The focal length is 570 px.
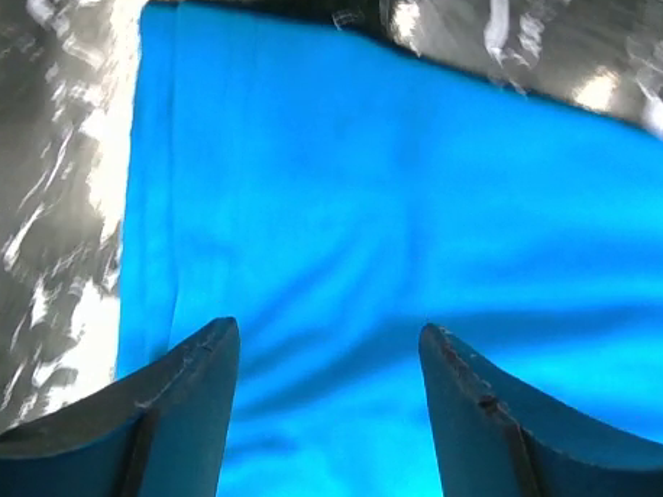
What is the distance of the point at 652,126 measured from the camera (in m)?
0.180

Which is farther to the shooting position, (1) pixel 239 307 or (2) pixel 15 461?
(1) pixel 239 307

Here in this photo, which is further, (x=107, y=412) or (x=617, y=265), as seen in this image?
(x=617, y=265)

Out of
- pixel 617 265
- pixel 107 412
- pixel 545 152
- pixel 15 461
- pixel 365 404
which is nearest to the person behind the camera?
pixel 15 461

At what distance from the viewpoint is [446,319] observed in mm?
217

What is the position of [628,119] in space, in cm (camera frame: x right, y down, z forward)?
(9.4, -4.1, 17.8)

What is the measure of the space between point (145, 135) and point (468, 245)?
4.48 inches

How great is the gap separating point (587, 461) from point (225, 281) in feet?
0.522

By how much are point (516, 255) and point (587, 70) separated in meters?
0.066

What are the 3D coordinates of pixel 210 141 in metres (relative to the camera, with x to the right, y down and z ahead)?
(-0.037, -0.033, 0.174)

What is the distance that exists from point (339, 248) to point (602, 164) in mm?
92

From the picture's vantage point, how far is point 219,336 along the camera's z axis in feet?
0.421

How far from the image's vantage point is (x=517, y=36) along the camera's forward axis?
16.2 cm

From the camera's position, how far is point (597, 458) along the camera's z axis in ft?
0.205

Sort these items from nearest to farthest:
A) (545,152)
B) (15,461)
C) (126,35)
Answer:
(15,461)
(126,35)
(545,152)

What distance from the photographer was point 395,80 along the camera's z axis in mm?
166

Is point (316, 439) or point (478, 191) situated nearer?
point (478, 191)

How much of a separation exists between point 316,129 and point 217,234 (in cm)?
5.0

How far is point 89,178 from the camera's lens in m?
0.180

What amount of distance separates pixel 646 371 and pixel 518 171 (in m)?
0.117

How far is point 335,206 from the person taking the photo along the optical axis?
189 millimetres

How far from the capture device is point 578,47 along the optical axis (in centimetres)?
16.4

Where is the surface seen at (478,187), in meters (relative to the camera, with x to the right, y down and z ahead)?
(0.049, -0.020, 0.188)
